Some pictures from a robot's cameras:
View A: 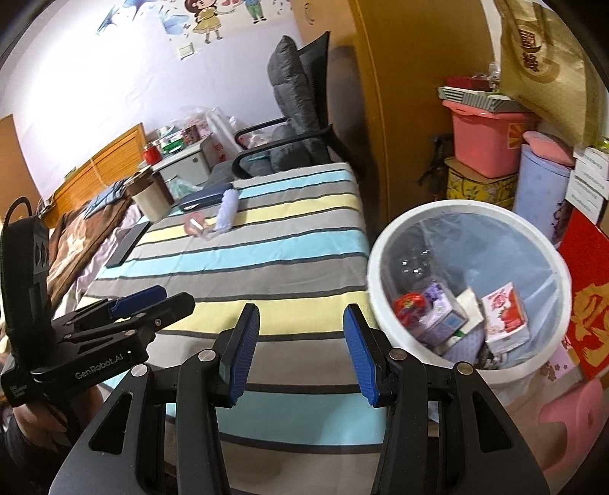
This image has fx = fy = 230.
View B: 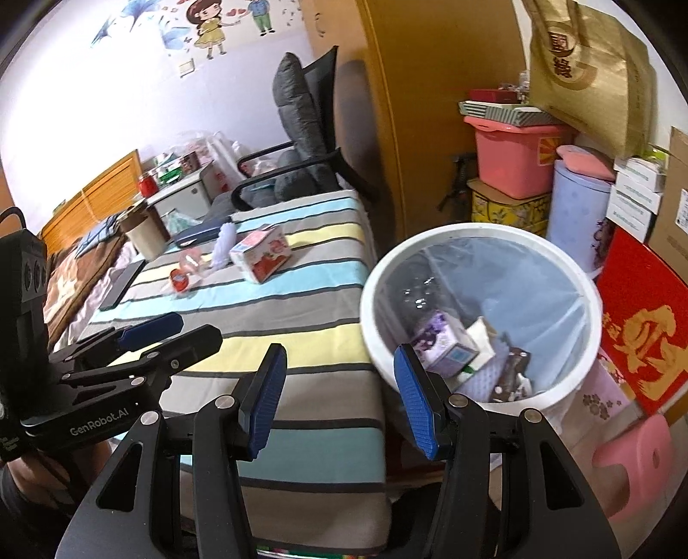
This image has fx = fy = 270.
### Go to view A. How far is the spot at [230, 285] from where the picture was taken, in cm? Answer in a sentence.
The scene depth at the spot at [230, 285] is 28.6 cm.

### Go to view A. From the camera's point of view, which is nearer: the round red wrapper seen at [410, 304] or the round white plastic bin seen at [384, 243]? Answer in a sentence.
Weighing the round red wrapper seen at [410, 304] against the round white plastic bin seen at [384, 243] for camera distance, the nearer is the round red wrapper.

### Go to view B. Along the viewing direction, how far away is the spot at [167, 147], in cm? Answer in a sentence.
The camera sees the spot at [167, 147] at a depth of 107.0 cm.

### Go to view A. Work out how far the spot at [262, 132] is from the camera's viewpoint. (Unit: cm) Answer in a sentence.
The estimated depth of the spot at [262, 132] from the camera is 118.3 cm.

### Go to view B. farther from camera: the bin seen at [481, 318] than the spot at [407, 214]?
No.

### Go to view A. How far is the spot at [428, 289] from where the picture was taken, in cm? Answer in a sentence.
The distance between the camera and the spot at [428, 289] comes out to 22.9 cm.

